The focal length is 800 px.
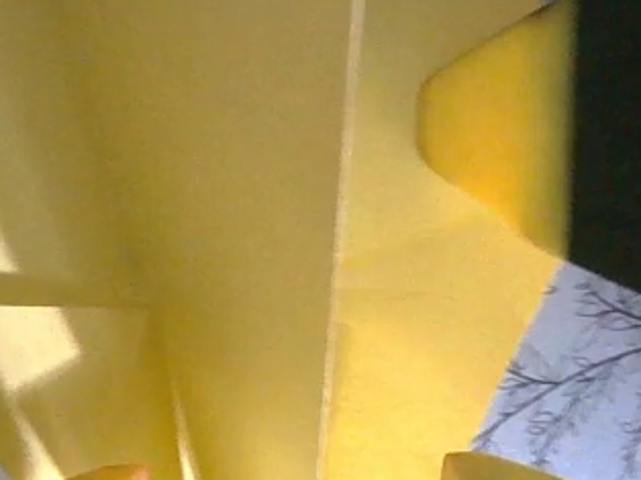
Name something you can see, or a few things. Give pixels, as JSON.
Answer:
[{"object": "paper", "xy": [235, 23]}]

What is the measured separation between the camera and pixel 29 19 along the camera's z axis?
0.336 feet

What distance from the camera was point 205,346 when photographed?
112 mm

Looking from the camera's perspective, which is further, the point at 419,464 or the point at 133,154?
the point at 419,464

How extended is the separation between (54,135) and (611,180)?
7.5 centimetres

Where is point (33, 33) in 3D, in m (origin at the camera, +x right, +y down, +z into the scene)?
(-0.038, -0.027, 0.103)

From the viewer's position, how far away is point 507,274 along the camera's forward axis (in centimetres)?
15.5

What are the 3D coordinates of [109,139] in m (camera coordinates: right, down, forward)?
(-0.030, -0.014, 0.110)

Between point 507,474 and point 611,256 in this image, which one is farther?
point 611,256

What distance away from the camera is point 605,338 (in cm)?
18.2

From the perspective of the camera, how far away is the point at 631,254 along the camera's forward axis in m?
0.106

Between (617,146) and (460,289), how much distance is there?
0.052 metres

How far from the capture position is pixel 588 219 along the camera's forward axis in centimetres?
10.9

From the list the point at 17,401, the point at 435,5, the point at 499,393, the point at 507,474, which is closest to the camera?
the point at 507,474

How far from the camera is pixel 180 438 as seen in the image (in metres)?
0.119

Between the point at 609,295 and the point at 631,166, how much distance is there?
3.24 inches

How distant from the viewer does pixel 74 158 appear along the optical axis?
109mm
